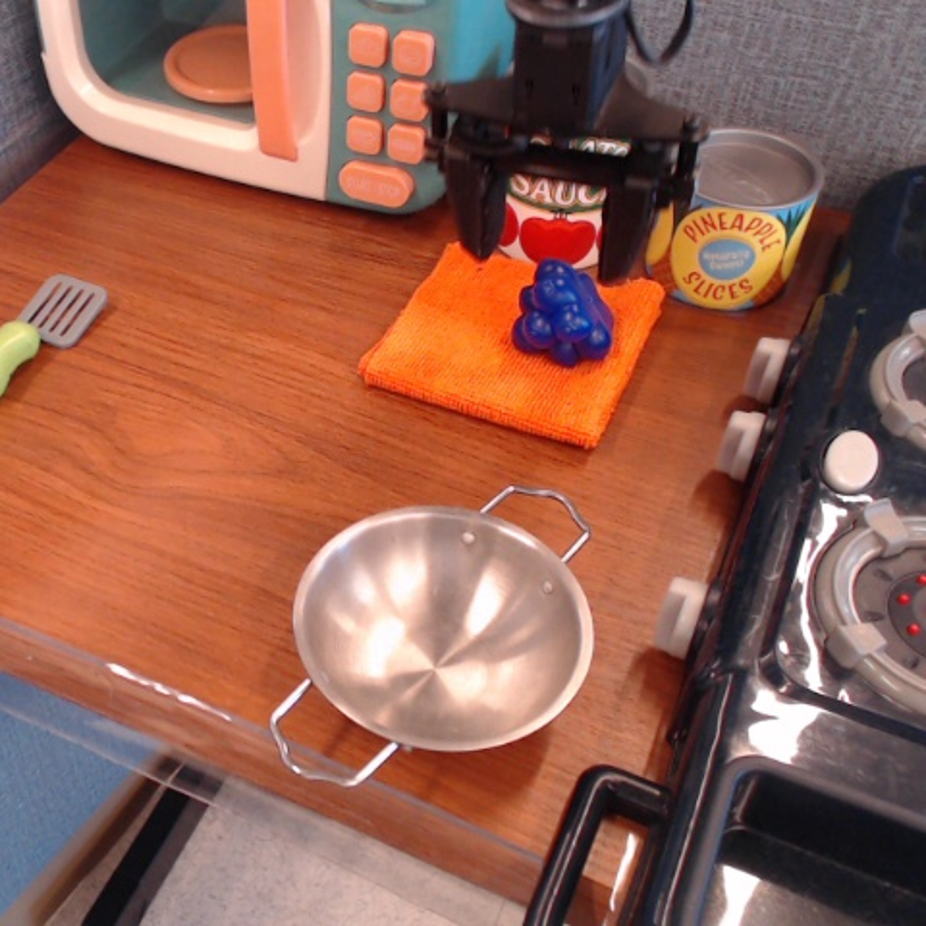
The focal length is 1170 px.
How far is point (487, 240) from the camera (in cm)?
46.7
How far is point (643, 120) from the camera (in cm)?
40.8
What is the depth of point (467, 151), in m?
0.433
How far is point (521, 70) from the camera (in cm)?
40.0
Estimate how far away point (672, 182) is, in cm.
41.5
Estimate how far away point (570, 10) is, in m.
0.375
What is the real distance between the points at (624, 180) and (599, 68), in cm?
4.3
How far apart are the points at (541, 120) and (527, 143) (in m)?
0.025
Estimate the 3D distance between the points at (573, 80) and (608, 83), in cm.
2.5
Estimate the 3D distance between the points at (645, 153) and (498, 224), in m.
0.077
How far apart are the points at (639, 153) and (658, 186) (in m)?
0.013
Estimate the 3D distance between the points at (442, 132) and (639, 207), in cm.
8.0
